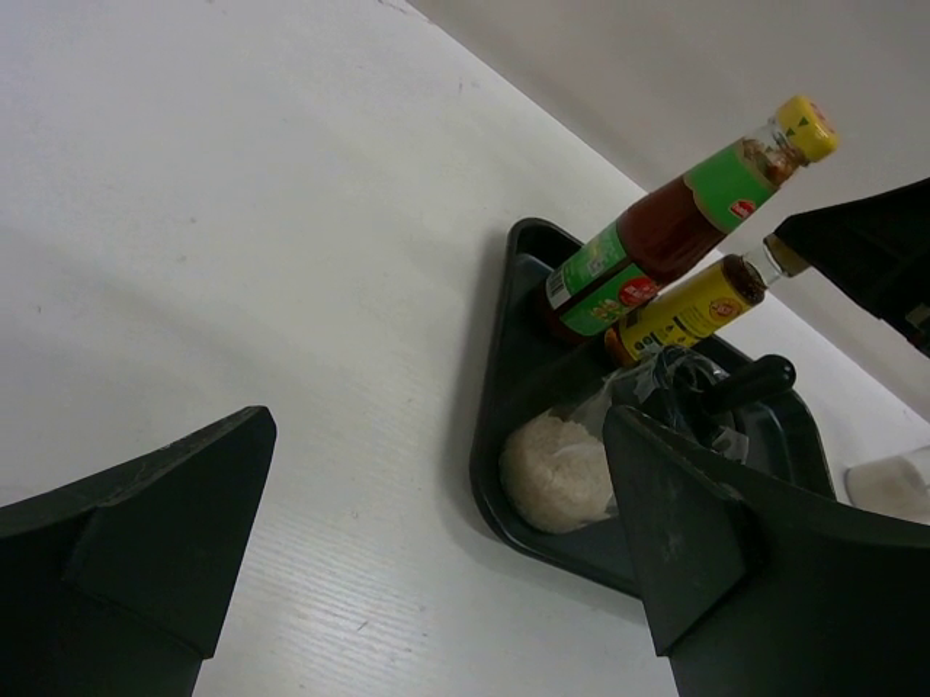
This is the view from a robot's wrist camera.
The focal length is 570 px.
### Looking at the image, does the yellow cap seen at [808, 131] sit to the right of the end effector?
yep

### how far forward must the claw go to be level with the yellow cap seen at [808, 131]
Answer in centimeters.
approx. 16.7 cm

